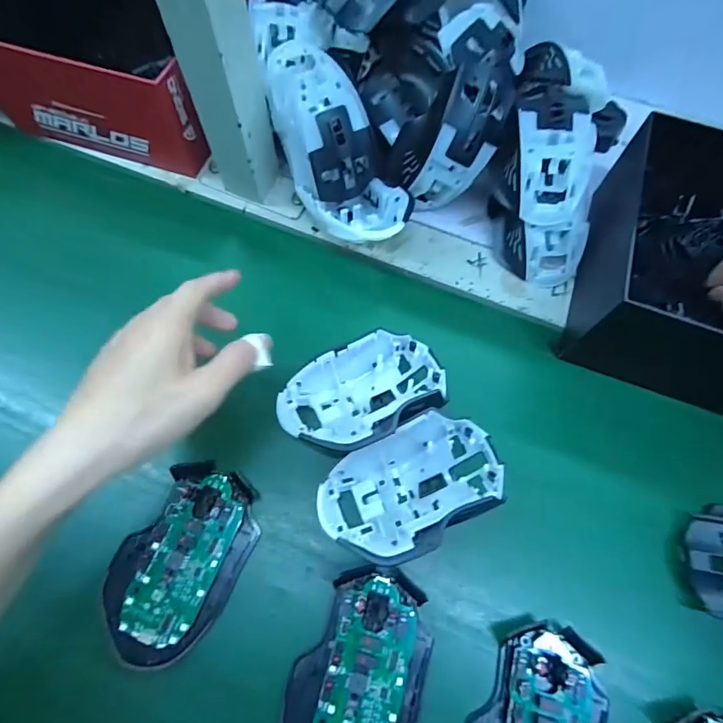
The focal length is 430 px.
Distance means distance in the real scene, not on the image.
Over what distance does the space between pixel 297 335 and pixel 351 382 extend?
0.06 metres

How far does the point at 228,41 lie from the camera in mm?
264

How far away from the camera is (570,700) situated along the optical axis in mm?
247

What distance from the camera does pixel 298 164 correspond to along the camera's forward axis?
0.34m

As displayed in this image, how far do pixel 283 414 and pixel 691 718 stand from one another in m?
0.29

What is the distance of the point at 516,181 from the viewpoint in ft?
1.05

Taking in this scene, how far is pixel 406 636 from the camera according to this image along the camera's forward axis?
257mm

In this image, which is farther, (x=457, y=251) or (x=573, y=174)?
(x=457, y=251)

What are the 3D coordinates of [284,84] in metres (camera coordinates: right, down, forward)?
(-0.057, -0.204, 0.319)

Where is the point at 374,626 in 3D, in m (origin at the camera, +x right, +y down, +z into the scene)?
(0.008, 0.158, 0.259)

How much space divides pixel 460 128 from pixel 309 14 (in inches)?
6.09

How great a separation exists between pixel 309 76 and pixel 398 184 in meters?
0.10

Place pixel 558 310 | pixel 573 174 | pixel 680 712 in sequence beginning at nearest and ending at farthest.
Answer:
pixel 680 712 → pixel 573 174 → pixel 558 310

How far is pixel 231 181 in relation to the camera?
37.2 centimetres

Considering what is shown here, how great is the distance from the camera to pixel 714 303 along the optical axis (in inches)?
12.70

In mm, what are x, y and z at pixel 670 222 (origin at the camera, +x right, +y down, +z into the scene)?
(260, -116, 363)

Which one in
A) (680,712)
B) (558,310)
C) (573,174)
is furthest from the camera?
(558,310)

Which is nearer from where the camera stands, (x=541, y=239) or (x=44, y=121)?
(x=541, y=239)

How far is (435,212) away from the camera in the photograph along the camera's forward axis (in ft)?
1.28

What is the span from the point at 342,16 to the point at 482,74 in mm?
112

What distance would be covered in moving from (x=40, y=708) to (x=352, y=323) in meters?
0.31

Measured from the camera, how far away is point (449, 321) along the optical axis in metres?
0.36

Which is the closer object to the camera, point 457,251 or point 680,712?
point 680,712
